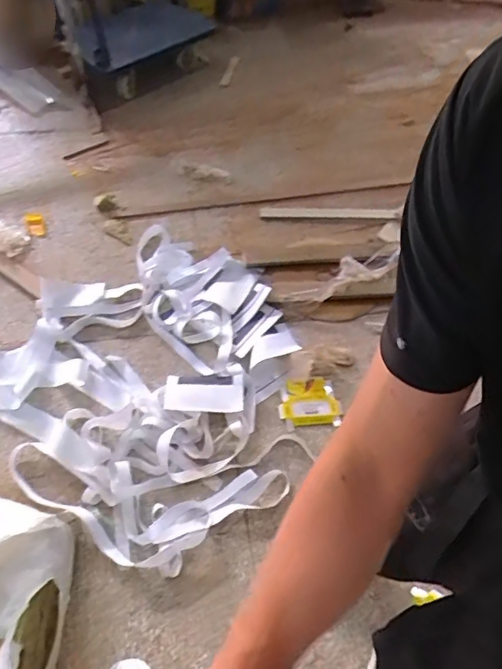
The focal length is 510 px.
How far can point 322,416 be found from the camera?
1.624 meters

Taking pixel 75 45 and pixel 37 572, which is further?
pixel 75 45

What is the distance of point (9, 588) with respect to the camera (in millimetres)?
1102

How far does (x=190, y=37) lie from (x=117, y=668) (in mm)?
2624

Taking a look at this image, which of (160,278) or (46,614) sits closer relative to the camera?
(46,614)

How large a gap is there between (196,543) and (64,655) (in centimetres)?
39.5

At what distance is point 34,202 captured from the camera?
2048mm

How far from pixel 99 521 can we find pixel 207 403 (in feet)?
1.468

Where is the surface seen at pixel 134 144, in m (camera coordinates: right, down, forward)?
(-0.522, -0.855, 2.301)

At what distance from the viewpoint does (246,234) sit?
2.046 metres

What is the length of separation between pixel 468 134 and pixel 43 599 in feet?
4.109

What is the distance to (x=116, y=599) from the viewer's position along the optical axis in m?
1.288

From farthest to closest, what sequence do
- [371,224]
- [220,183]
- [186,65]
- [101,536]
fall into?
[186,65], [220,183], [371,224], [101,536]

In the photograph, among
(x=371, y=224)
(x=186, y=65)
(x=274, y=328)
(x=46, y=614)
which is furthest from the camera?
(x=186, y=65)

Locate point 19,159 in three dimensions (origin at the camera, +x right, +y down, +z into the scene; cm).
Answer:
(-97.2, -73.5, 214.5)

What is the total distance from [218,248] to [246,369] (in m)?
0.583

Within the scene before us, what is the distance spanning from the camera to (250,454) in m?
1.531

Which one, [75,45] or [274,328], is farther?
[75,45]

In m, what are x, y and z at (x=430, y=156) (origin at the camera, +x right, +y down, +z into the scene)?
(0.105, -0.104, 0.299)

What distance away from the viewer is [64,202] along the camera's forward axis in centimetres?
210.6

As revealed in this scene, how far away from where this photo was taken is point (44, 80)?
7.340ft

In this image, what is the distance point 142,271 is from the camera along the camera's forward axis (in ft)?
6.191

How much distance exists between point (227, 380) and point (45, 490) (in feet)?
2.009
